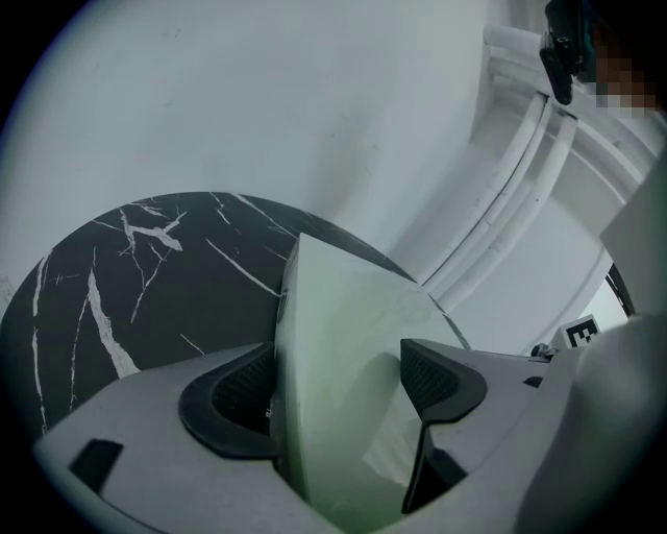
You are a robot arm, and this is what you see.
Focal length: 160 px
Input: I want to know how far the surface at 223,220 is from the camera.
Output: 21.2 cm.
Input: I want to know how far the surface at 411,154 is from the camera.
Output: 50.6 cm.
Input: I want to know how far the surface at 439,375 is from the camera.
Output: 5.6 cm.
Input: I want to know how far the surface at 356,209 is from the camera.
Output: 57.2 cm.
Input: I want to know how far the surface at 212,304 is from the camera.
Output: 11.8 cm.
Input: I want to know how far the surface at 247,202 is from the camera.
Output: 30.0 cm.
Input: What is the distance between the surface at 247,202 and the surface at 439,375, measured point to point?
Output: 39.0 cm.
